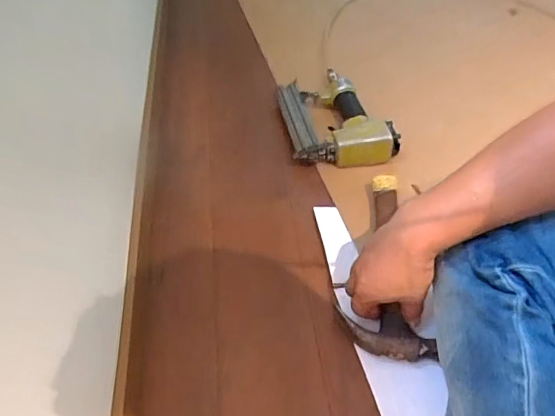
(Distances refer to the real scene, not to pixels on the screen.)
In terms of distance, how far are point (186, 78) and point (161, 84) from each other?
6.1cm

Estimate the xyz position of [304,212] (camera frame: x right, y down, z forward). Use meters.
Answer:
(0.043, 0.008, 0.725)

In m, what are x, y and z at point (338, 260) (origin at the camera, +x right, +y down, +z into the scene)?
(0.086, 0.074, 0.641)

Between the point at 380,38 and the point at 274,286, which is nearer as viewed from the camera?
the point at 274,286

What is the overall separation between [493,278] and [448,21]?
37.52 inches

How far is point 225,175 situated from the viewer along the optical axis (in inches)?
29.42

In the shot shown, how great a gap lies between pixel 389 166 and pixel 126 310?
47.4cm

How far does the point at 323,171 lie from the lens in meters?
0.77

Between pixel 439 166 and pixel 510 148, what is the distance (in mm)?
360

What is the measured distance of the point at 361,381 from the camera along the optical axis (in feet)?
1.76

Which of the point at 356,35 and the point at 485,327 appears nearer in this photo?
the point at 485,327

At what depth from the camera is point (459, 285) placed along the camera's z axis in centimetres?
45.4

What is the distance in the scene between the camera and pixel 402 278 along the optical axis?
1.605ft

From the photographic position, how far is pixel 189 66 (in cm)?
106.1

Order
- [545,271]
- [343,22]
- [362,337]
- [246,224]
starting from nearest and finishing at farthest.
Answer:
[545,271]
[362,337]
[246,224]
[343,22]

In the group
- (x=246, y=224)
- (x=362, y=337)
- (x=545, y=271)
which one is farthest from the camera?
(x=246, y=224)

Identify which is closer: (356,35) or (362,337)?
(362,337)

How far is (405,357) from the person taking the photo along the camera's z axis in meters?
0.53

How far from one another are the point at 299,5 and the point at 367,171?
64.9 centimetres

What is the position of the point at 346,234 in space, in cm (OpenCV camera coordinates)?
(10.3, 4.0, 68.2)

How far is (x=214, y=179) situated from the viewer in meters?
0.75

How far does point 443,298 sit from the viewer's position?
0.48 metres

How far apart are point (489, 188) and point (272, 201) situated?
0.37 m
